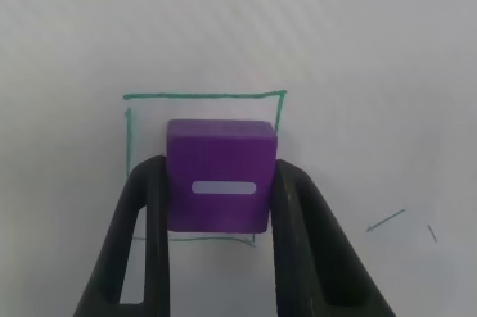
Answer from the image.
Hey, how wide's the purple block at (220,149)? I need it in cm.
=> 2.9 cm or so.
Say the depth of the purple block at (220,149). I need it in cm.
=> Its depth is about 11.4 cm.
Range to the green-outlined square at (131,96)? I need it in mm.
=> I'd estimate 119 mm.
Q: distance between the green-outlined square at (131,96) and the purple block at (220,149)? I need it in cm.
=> Roughly 3.0 cm.
